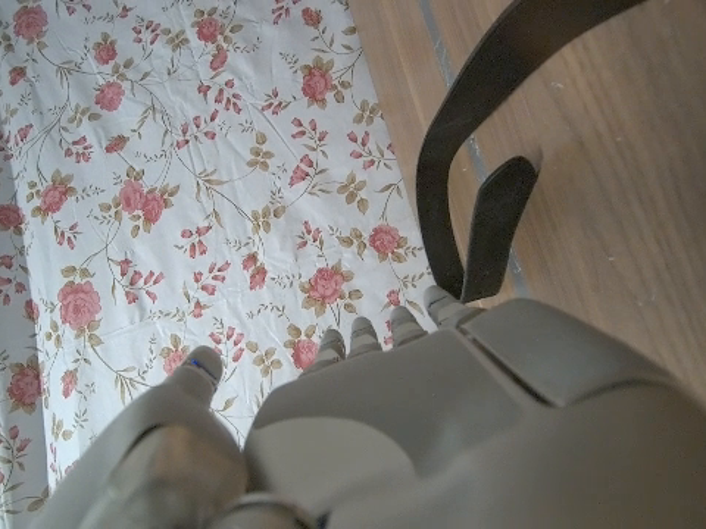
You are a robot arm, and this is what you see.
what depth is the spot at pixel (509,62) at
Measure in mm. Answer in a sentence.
Looking through the camera, the spot at pixel (509,62) is about 181 millimeters away.

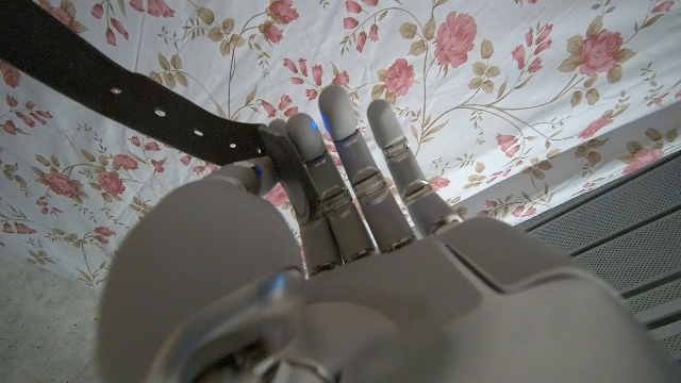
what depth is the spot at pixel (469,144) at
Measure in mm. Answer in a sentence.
Looking through the camera, the spot at pixel (469,144) is about 418 millimeters away.

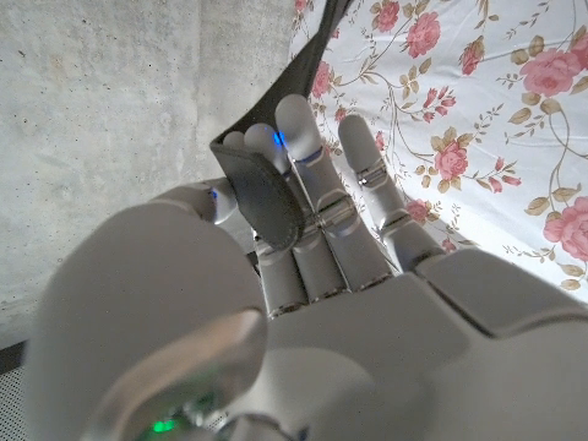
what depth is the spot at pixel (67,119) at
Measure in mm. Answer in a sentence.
Looking through the camera, the spot at pixel (67,119) is about 667 millimeters away.

